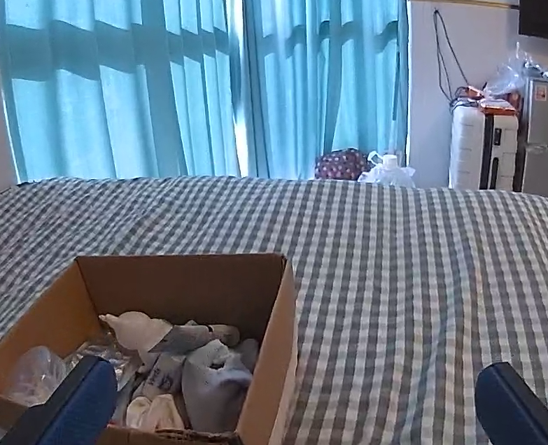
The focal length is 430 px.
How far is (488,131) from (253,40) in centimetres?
133.4

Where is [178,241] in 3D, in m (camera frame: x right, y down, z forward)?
(-0.135, 0.025, 0.597)

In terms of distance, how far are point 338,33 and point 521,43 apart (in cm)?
98.0

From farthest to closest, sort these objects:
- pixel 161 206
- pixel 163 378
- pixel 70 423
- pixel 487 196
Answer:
pixel 161 206 > pixel 487 196 > pixel 163 378 > pixel 70 423

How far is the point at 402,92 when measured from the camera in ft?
7.064

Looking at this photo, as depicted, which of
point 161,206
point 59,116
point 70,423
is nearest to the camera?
point 70,423

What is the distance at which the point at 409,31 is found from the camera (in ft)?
6.496

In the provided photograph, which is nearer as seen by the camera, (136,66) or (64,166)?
(64,166)

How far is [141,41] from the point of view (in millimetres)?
1409

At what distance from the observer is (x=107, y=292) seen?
1.344 ft

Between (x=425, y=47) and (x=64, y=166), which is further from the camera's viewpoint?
(x=425, y=47)

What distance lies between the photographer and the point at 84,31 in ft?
3.728

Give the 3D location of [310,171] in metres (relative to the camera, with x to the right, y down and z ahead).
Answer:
(0.213, -0.299, 2.532)

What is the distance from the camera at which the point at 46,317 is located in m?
0.346

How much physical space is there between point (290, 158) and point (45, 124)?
161.9cm

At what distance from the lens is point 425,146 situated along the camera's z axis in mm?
2165

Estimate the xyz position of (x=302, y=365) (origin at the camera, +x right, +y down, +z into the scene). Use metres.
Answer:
(0.026, 0.134, 0.390)

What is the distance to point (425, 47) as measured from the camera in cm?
197.8

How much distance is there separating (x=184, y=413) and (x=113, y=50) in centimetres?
128.8

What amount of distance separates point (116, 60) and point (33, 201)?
721 mm

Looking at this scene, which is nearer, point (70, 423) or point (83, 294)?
point (70, 423)

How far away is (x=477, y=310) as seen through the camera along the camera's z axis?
1.310ft

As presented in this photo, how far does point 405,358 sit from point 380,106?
6.917 ft
